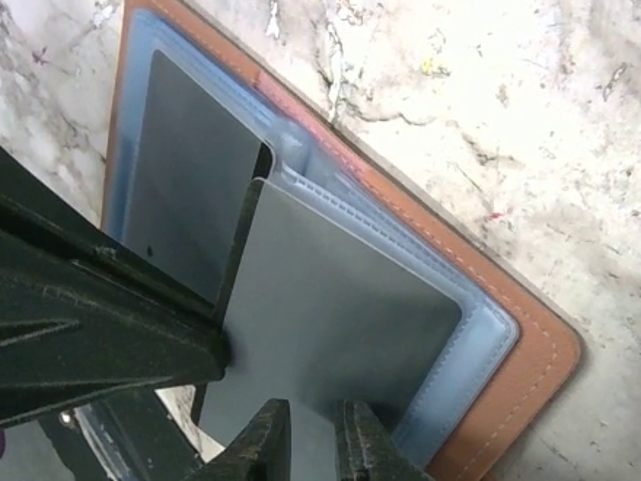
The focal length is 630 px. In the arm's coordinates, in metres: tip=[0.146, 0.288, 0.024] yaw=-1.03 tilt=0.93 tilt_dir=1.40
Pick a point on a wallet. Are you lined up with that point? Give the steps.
Wallet: pixel (369, 308)
Where the gripper would land if lowered straight down: (328, 406)
Gap right in the image ≈ 0.012 m
Gap up in the image ≈ 0.027 m
Image right, in the arm's axes = (cos(yaw), sin(yaw)) = (cos(-1.03), sin(-1.03)) = (0.515, -0.857)
Image up, in the arm's axes = (-sin(yaw), cos(yaw)) = (0.857, 0.515)
Move = gap right · image right + gap up · image up = 0.012 · (0.515, -0.857) + 0.027 · (0.857, 0.515) = (0.029, 0.004) m
New position = tip + move = (0.146, 0.288) + (0.029, 0.004) = (0.175, 0.292) m
Distance to move = √(0.029² + 0.004²) = 0.029 m
Lined up (within 0.02 m)? 0.029 ≥ 0.02, so no
